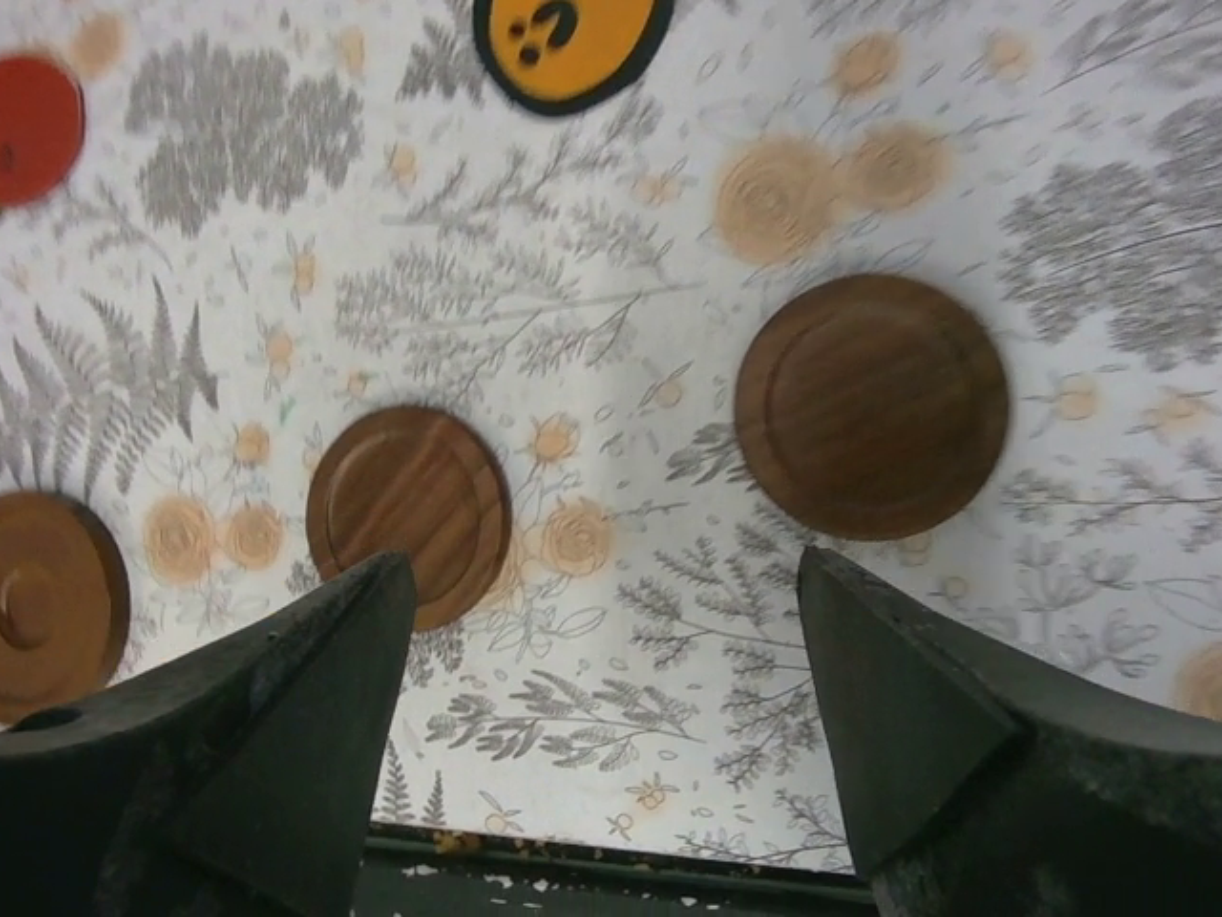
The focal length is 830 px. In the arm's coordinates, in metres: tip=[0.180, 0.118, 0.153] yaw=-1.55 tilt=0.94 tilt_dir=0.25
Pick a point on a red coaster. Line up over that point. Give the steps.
Red coaster: pixel (14, 144)
Spot straight below the gripper: (737, 532)
Offset right in the picture ~ -0.350 m
Offset up in the picture ~ 0.186 m
Picture right, in the arm's axes = (cos(yaw), sin(yaw)) = (cos(-1.55), sin(-1.55)) = (0.021, -1.000)
Picture up, in the arm's axes = (-sin(yaw), cos(yaw)) = (1.000, 0.021)
Move = offset right * picture right + offset up * picture up = -0.350 * (0.021, -1.000) + 0.186 * (1.000, 0.021) = (0.179, 0.354) m
Goal = tip + move = (0.180, 0.118) + (0.179, 0.354) = (0.359, 0.472) m
Length of the move = sqrt(0.179**2 + 0.354**2) = 0.397 m
Lined up before the move (within 0.02 m)? 0.397 >= 0.02, so no
